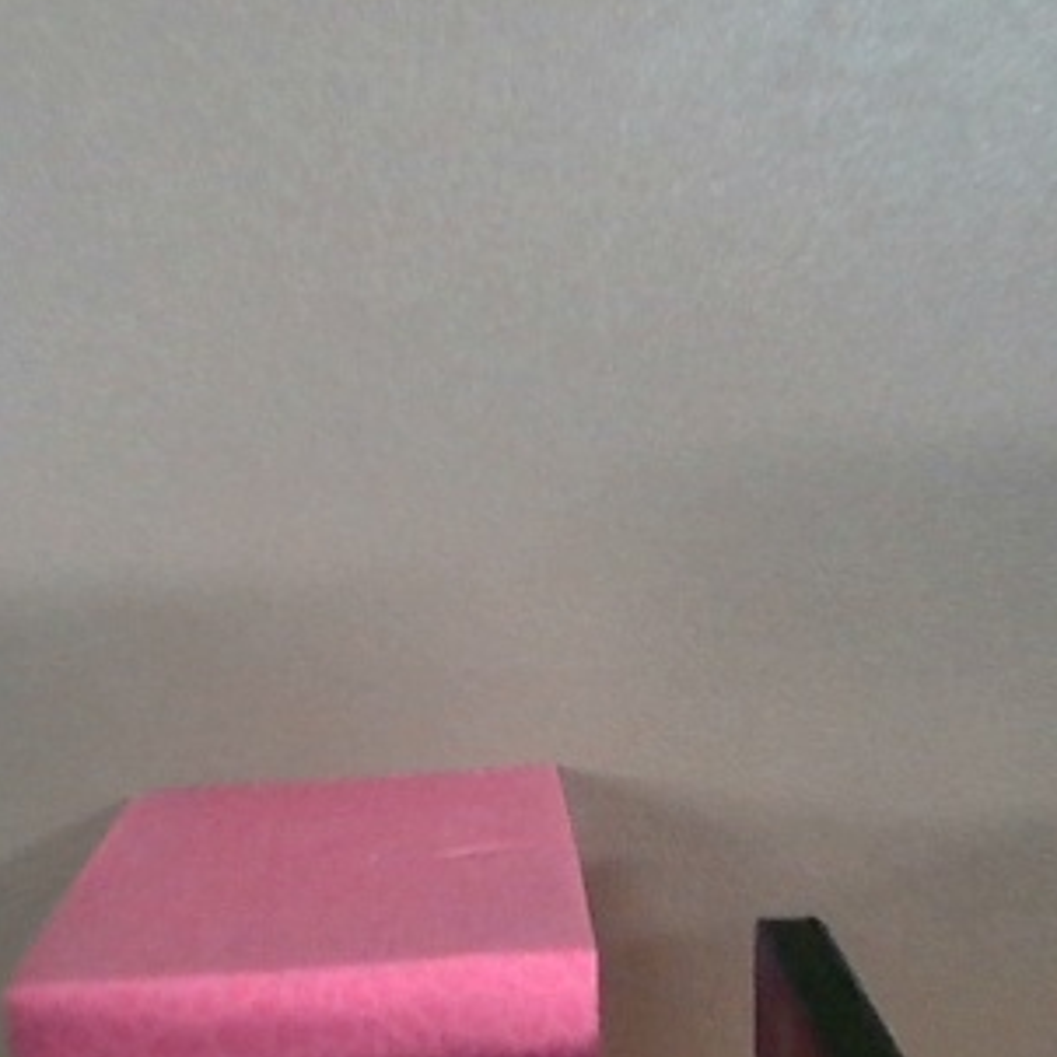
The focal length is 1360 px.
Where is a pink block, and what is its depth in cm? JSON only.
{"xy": [309, 1002], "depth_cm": 13.6}
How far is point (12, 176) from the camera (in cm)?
18.6
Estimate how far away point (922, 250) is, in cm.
18.7
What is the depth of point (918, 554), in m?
0.191
